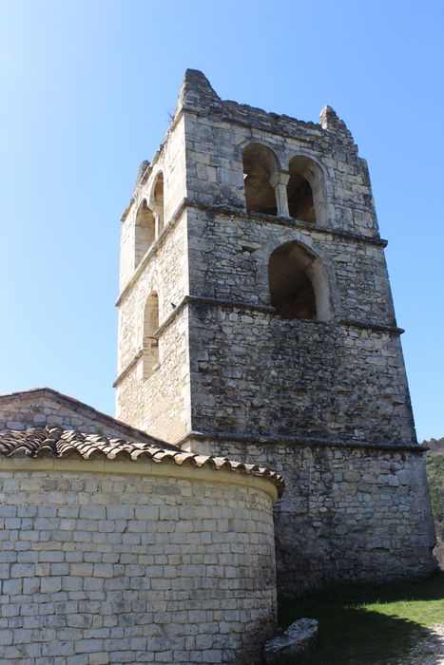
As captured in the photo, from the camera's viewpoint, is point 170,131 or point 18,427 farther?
point 170,131

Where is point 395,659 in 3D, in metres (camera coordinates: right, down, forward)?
(1.77, 3.35, 6.94)

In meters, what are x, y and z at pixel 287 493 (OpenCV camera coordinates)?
(1.03, 2.54, 10.70)

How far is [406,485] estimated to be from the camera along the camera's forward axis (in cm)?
1180

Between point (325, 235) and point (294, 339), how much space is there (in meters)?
2.56

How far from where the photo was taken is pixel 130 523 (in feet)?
22.3

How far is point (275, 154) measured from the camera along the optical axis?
45.1 ft

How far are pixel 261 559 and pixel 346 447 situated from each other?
416 cm

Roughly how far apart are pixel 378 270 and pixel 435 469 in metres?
22.8

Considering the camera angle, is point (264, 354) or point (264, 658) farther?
point (264, 354)

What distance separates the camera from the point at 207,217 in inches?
480

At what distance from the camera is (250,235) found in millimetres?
12477

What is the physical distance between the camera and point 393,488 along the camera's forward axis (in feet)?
38.2

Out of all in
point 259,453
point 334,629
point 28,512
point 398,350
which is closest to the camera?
point 28,512

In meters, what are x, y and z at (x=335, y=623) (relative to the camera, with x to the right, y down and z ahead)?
(1.43, 3.67, 8.56)

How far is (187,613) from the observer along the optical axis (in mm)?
6789

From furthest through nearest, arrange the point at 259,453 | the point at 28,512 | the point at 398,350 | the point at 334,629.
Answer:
the point at 398,350, the point at 259,453, the point at 334,629, the point at 28,512

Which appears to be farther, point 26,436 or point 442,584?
point 442,584

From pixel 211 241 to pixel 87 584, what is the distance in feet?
22.9

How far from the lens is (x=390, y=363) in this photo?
1270cm

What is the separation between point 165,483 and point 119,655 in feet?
5.49

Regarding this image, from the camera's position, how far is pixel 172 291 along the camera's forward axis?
481 inches

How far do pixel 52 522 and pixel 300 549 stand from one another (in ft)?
16.7
